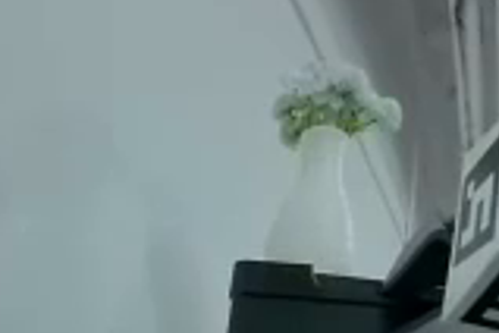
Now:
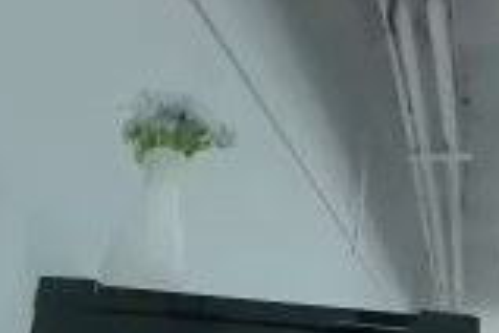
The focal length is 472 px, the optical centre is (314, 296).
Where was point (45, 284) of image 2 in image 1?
[244, 268]
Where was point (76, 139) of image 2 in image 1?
[190, 116]
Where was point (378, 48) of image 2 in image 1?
[434, 42]
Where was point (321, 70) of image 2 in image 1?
[382, 63]
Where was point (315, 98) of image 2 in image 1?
[378, 91]
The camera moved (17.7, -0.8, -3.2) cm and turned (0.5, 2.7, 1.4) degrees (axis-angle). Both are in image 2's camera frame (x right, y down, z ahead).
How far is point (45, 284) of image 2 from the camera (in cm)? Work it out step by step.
Match in image 1: (244, 268)
Lens distortion: too large to triangulate
Depth ≈ 40.9 cm
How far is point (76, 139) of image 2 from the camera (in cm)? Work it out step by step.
Match in image 1: (190, 116)
Lens distortion: too large to triangulate
Depth ≈ 78.4 cm
